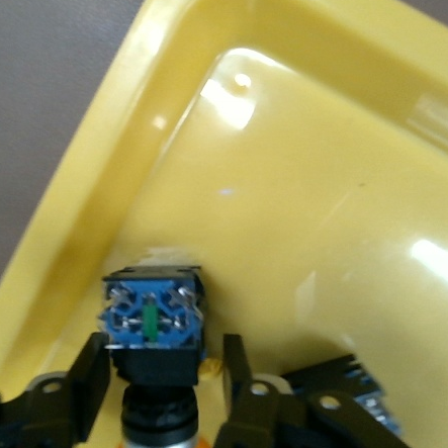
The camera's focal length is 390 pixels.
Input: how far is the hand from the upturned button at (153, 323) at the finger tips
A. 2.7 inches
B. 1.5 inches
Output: B. 1.5 inches
